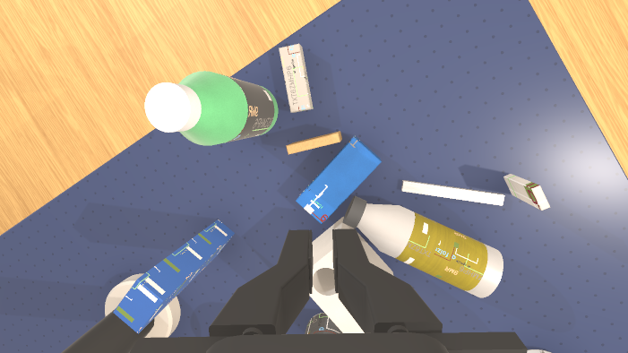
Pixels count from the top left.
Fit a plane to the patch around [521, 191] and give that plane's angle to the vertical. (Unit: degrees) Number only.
0
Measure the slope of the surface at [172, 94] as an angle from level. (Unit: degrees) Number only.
0
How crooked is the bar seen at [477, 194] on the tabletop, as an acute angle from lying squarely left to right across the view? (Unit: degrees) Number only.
7
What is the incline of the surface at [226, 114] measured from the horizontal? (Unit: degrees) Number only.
64
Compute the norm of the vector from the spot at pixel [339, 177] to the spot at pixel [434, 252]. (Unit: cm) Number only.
11
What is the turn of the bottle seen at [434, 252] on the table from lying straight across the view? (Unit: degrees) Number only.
23
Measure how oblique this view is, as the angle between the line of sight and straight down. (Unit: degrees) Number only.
14
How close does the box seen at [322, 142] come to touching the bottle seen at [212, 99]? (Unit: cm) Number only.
3
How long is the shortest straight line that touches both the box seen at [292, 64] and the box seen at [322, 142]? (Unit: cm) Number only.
3
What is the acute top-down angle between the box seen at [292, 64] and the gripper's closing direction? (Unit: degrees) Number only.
81
